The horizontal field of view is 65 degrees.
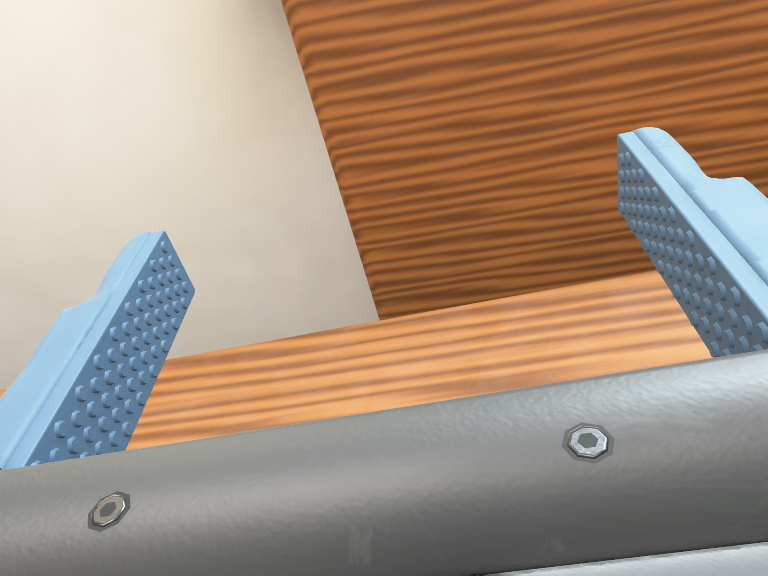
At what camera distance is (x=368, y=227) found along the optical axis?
76.2cm

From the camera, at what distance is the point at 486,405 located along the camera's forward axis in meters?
0.07

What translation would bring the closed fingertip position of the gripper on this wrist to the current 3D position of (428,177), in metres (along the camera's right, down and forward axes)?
(0.052, -0.114, 0.570)

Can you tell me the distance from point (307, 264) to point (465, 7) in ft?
1.84

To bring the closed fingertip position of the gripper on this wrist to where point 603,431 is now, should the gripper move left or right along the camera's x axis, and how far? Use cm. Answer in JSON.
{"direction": "right", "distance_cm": 2.0}

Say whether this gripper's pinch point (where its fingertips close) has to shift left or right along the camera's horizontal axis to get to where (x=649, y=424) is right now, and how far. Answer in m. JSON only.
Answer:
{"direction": "right", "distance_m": 0.025}

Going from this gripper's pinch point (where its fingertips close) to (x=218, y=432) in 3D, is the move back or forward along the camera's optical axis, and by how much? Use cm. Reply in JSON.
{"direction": "forward", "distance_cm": 45.9}

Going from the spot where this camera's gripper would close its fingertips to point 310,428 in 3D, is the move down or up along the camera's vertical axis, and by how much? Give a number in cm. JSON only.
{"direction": "down", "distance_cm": 3.3}

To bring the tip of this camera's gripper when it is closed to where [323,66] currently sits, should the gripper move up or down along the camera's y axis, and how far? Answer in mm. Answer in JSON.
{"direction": "up", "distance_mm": 218}

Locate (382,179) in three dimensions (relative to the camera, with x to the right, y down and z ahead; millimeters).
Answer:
(-2, -129, 723)

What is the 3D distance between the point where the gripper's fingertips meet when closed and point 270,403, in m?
0.51

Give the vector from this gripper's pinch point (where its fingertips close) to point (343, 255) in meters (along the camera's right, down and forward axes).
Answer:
(-0.072, -0.039, 0.907)

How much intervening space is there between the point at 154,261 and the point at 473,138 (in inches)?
23.38

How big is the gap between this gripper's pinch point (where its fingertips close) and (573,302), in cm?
53.0

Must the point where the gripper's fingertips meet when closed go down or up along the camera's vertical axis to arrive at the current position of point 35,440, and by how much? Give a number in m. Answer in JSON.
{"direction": "down", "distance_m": 0.042}

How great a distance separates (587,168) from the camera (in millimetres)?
714

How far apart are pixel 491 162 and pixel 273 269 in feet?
1.64

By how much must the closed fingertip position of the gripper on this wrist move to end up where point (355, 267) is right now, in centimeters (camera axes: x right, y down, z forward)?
(-5.1, -1.9, 92.2)

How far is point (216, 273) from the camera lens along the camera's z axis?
3.551 feet

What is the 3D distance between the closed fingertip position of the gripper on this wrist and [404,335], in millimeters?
517
